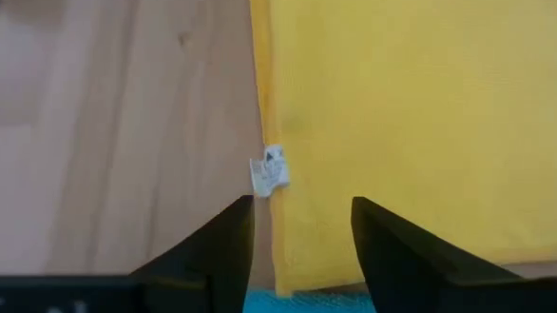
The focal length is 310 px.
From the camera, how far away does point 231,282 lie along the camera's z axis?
71mm

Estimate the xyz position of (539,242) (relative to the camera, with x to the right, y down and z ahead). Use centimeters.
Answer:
(12.4, 4.1, 14.5)

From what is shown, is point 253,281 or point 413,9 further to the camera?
point 413,9

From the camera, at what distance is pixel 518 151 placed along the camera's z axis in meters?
0.155

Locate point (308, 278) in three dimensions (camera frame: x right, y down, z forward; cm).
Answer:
(1.4, 5.7, 14.5)

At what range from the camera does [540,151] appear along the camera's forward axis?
0.155 meters

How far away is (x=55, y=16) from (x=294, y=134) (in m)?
0.166

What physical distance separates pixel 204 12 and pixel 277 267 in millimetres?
150

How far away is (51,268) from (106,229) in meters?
0.033

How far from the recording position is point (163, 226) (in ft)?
0.513

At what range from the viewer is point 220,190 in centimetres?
15.9

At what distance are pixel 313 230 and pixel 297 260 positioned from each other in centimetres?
1.6

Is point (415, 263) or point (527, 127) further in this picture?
point (527, 127)

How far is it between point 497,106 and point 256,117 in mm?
128

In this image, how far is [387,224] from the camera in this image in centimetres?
8.1

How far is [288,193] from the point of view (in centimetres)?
15.7

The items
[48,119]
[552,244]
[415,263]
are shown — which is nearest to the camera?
[415,263]

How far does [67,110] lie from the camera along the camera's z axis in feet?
0.573

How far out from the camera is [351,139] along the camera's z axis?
0.531ft

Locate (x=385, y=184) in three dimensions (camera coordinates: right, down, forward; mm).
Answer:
(54, 14, 156)

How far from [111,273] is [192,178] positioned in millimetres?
60

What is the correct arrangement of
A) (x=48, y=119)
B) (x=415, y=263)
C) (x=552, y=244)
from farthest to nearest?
(x=48, y=119), (x=552, y=244), (x=415, y=263)
